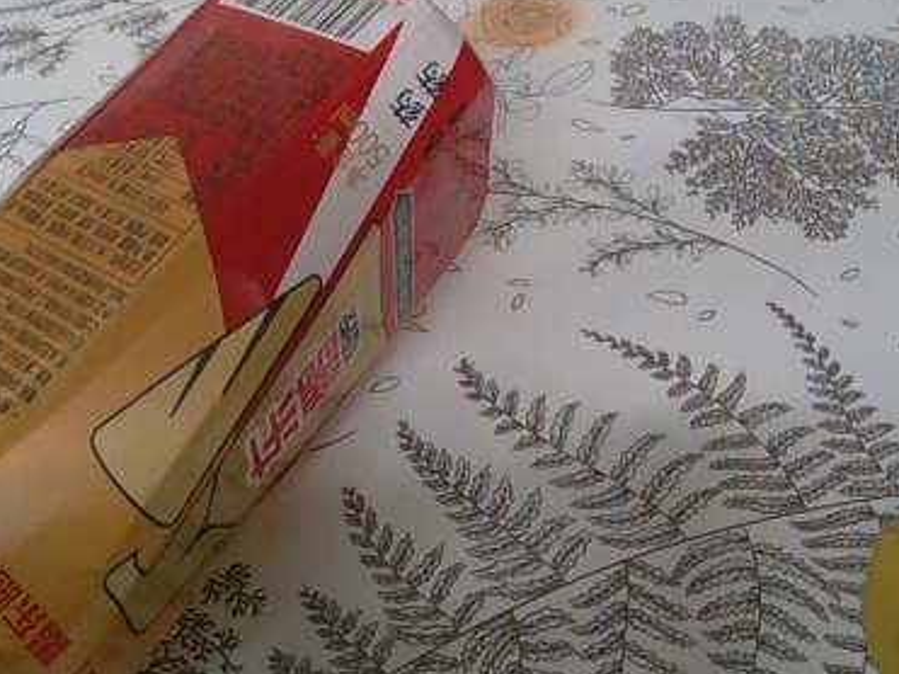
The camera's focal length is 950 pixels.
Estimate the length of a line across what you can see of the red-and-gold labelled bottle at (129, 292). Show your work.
Physical span ≈ 6.5 cm
Endpoints: (7, 195), (310, 437)
Span in pixels = √((310 - 7)² + (437 - 195)²) = 388 px
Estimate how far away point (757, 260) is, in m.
0.221
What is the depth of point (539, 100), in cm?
26.2
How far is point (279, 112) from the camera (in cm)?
16.2
